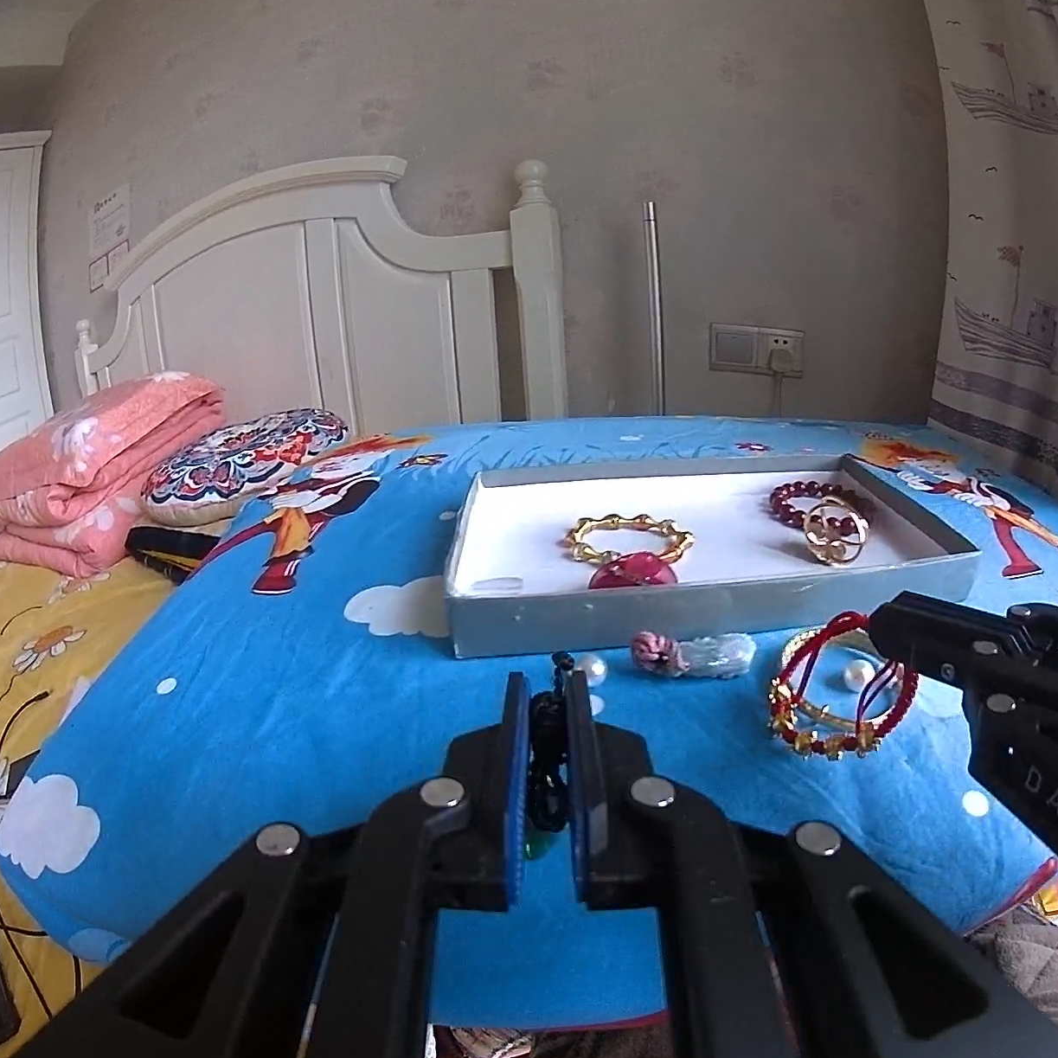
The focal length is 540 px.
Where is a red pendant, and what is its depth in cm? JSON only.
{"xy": [638, 569], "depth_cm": 25.2}
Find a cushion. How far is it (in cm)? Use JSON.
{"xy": [206, 479], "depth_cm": 64.1}
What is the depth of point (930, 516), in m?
0.276
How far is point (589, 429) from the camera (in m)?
0.569
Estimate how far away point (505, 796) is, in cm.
7.3
